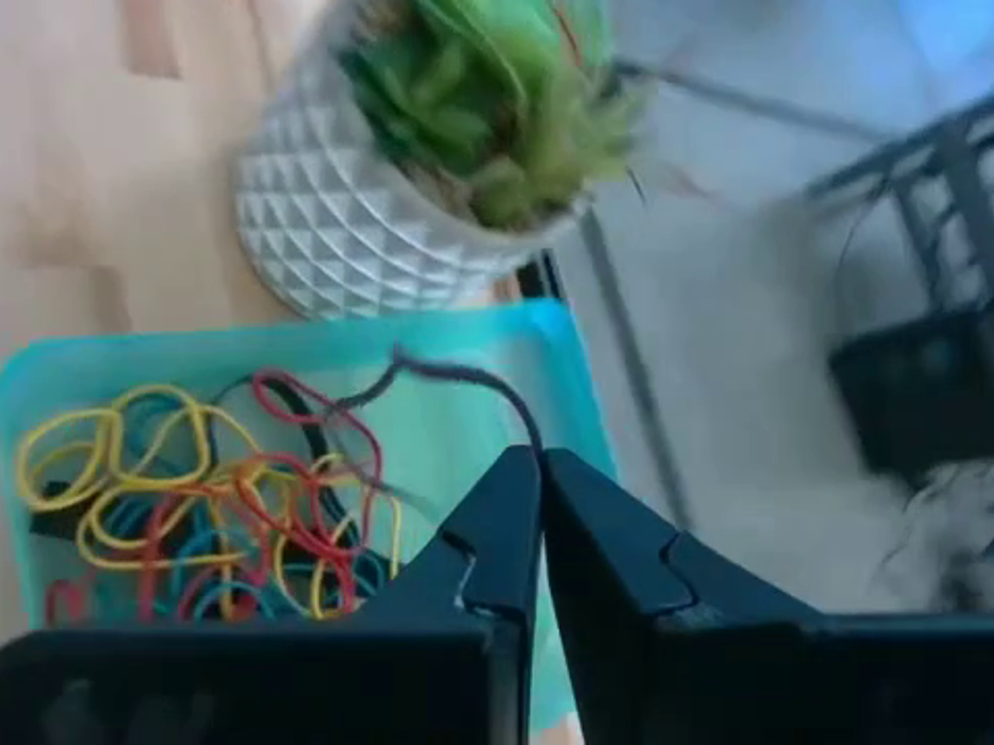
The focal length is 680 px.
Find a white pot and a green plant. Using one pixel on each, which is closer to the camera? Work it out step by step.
White pot: at (361, 251), depth ≈ 26.9 cm
Green plant: at (500, 112), depth ≈ 23.9 cm
Comparison: 23.9 < 26.9
Closer: green plant
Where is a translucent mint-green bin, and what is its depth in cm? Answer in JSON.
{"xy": [444, 425], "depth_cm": 36.9}
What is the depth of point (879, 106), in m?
3.396
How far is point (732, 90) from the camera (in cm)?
256.6
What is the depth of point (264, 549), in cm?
26.1
